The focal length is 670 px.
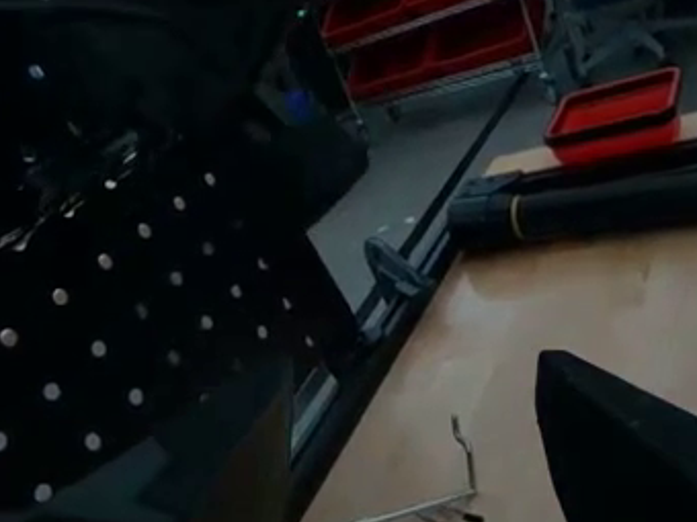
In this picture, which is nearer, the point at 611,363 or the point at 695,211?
the point at 611,363

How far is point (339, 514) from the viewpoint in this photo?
1.246 feet

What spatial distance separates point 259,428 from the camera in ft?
0.26

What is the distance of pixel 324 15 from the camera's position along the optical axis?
3.74m

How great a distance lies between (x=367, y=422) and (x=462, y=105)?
3.54 meters

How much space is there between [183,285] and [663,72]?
50.8 cm

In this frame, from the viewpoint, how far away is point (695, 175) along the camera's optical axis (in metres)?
0.47

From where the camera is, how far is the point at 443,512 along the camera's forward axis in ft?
1.15

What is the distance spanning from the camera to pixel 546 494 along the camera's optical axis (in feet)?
1.09

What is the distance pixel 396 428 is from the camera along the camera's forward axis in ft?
1.39

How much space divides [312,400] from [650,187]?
0.952 feet

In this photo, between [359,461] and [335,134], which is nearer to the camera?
[335,134]

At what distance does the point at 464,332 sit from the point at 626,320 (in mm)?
114

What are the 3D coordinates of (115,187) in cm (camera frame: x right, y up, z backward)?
(-12.6, 4.0, -36.0)

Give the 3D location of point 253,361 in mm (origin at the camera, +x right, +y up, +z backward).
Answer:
(-60, -63, -414)

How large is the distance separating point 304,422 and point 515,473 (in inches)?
5.76

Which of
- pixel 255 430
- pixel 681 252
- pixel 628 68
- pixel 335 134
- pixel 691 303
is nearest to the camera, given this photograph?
pixel 255 430

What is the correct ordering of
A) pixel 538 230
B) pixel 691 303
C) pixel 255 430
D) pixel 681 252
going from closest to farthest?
pixel 255 430, pixel 691 303, pixel 681 252, pixel 538 230

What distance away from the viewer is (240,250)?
0.42 meters

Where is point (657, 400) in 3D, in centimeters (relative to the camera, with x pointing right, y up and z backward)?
(4.0, -1.8, -8.6)

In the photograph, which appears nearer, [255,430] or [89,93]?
[255,430]

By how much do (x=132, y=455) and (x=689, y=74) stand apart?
318.9 centimetres

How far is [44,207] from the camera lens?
324mm
